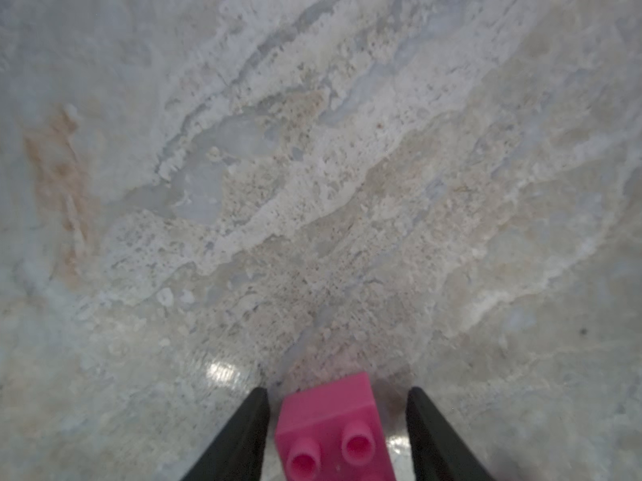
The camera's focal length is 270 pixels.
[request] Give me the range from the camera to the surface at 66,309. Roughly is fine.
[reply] It's about 10 centimetres away.
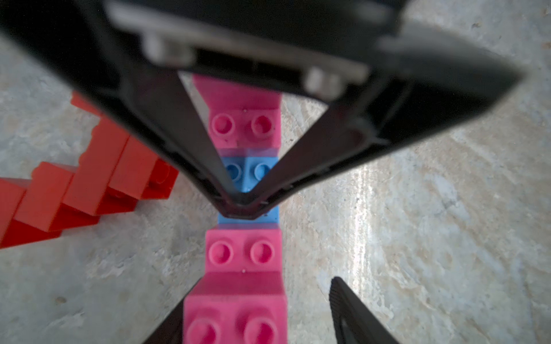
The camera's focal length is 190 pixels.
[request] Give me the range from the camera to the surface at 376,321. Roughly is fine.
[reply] It's about 7 centimetres away.
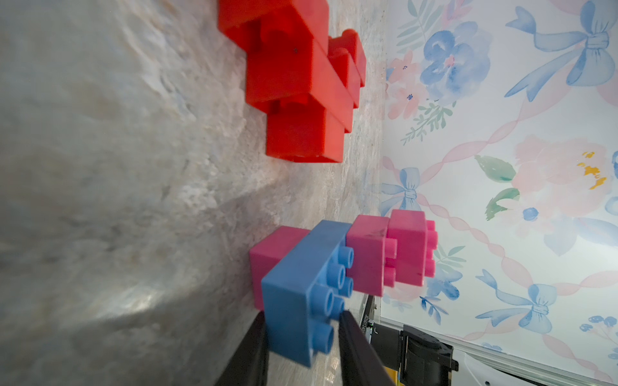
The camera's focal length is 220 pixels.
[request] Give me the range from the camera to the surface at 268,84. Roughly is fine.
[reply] It's about 8 centimetres away.
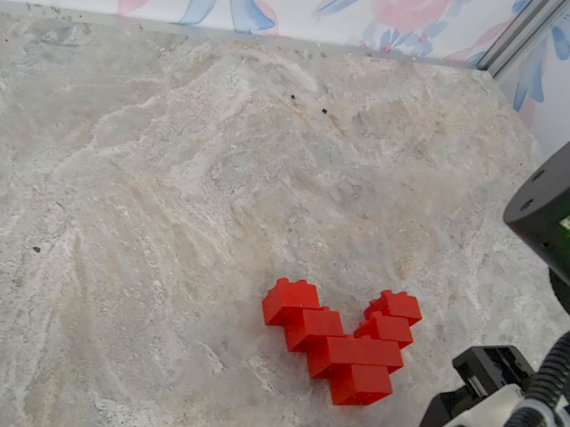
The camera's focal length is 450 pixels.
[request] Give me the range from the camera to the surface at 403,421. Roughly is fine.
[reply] It's about 34 centimetres away.
